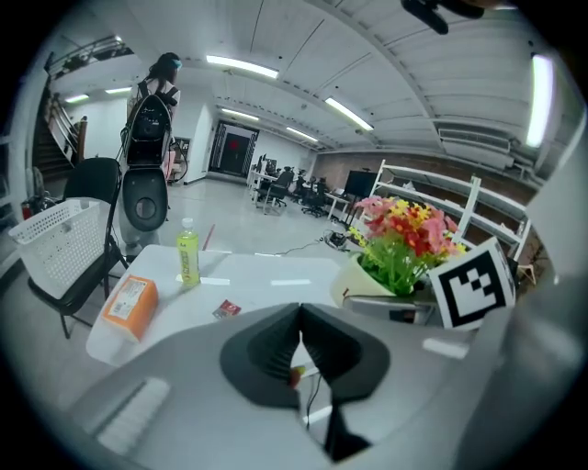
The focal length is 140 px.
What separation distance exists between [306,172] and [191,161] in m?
4.226

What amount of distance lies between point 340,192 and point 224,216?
3.565m

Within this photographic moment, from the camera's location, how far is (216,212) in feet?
6.881

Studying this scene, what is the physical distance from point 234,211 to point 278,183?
110.8cm

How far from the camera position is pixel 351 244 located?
262.7 cm

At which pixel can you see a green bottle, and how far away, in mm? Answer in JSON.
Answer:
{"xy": [188, 256], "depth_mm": 334}

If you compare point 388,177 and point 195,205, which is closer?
point 195,205

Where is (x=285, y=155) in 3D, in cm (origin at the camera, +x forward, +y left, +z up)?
(503.4, 52.0, 317.8)

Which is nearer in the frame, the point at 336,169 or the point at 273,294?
the point at 273,294

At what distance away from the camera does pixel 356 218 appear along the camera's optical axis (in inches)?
151.66

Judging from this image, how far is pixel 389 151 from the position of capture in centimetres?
305.5

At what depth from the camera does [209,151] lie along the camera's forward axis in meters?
4.355

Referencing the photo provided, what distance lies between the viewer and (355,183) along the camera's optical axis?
12.111ft

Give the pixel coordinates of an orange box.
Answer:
(128, 303)

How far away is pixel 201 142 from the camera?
332.4 cm

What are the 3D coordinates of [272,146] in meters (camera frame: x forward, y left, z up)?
(4.755, 1.000, 3.443)

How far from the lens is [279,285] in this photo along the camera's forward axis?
520mm

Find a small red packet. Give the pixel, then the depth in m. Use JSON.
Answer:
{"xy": [225, 310], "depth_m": 0.348}

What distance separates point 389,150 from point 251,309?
4.515 metres

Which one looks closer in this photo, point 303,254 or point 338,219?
point 303,254
